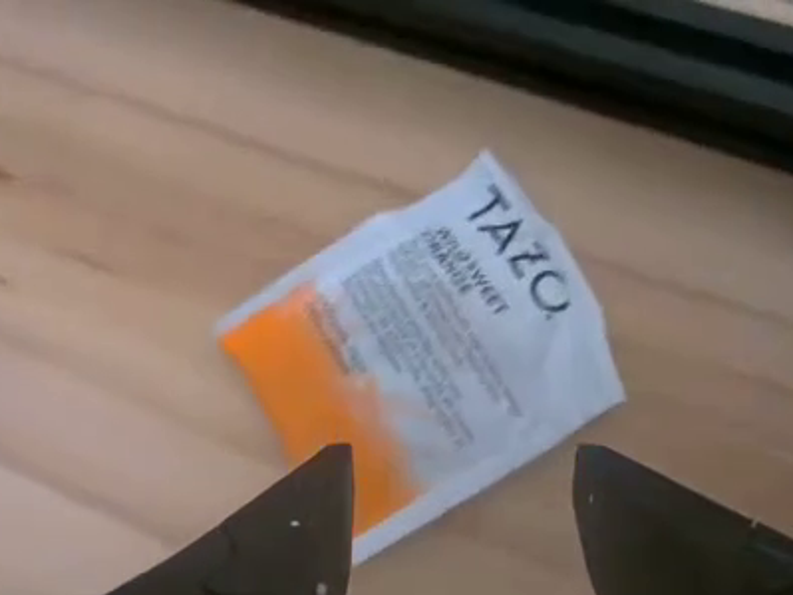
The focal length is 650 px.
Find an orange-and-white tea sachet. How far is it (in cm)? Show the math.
Location: (416, 379)
Edges: (283, 443), (575, 262)
Size in pixels = √((575 - 283)² + (443 - 262)²) = 344 px
True size ≈ 7.9 cm
Depth = focal length · true size / size in pixels = 650 · 7.9 / 344 = 14.9 cm
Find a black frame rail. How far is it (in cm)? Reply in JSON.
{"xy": [734, 80], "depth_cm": 13.5}
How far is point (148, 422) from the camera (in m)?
0.155
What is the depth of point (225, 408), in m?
0.153
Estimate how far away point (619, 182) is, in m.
0.150
